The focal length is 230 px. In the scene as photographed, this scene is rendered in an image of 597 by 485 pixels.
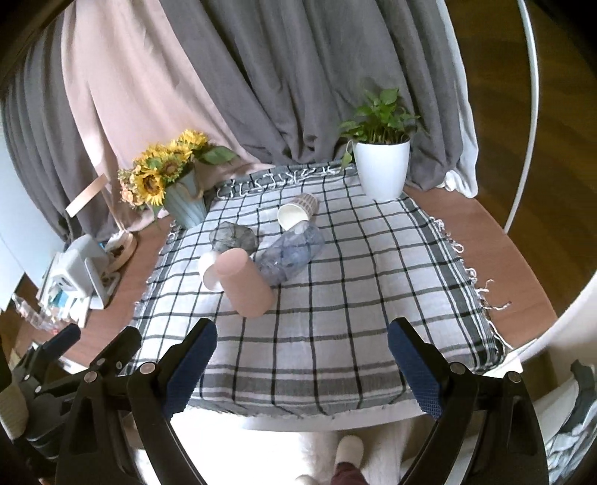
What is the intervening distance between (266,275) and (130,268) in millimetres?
501

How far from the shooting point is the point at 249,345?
0.338 meters

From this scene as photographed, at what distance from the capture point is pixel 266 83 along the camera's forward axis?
0.465 m

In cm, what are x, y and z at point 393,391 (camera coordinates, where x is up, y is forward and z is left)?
(-17.7, 24.6, -12.1)

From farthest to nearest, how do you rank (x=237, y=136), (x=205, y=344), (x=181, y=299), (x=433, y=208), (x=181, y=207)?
(x=237, y=136) > (x=181, y=207) > (x=433, y=208) > (x=181, y=299) > (x=205, y=344)

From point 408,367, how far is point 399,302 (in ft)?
0.902

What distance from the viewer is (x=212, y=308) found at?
40.6 centimetres

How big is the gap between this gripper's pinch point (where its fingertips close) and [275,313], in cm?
25.5

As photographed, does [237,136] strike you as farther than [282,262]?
Yes

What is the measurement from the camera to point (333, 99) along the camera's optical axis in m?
0.506

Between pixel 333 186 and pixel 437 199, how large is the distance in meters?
0.291

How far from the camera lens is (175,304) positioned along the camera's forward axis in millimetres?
429

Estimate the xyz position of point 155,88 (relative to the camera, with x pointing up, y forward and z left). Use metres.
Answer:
(0.482, 0.421, 0.421)

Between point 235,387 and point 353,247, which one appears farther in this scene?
point 353,247

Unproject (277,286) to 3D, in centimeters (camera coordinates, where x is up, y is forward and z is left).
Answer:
(-5.4, 41.5, 4.4)

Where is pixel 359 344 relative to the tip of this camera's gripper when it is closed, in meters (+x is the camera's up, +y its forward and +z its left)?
(-0.090, 0.178, -0.082)

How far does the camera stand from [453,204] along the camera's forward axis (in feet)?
1.598

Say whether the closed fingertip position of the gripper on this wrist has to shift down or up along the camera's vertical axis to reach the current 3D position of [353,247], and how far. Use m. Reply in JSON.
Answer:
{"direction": "up", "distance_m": 0.055}

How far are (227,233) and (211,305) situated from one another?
15.7cm

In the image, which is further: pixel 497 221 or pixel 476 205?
pixel 476 205

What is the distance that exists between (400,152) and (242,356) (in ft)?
1.646

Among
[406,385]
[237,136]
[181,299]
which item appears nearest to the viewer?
[406,385]

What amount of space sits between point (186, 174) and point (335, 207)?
402 mm

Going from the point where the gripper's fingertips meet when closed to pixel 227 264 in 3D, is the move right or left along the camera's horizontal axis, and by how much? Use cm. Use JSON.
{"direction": "left", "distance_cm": 11.0}

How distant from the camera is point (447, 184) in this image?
516 mm

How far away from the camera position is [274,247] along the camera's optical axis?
1.287 ft

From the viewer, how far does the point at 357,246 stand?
1.461 ft
